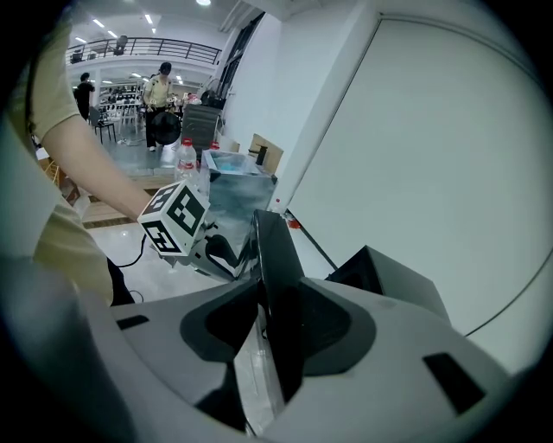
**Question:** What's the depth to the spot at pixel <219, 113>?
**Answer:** ~1564 mm.

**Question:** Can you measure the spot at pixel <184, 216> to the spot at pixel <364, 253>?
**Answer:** ~290 mm.

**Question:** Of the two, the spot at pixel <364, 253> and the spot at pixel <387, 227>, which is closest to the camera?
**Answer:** The spot at pixel <364, 253>.

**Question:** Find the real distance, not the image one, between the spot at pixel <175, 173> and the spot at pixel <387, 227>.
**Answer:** ~2233 mm.

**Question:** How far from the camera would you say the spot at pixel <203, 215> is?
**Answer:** ~185 mm.

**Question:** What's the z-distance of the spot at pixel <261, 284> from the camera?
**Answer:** ~100 mm.

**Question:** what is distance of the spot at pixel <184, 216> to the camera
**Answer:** ~149 mm.

